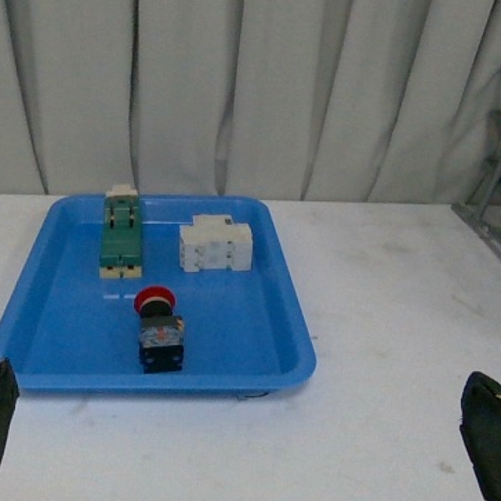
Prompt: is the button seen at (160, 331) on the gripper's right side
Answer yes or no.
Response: no

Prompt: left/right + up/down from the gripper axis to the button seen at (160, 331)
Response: left by 2.5 centimetres, then down by 22.3 centimetres

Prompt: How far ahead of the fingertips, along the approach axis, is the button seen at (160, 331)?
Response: 29.2 centimetres

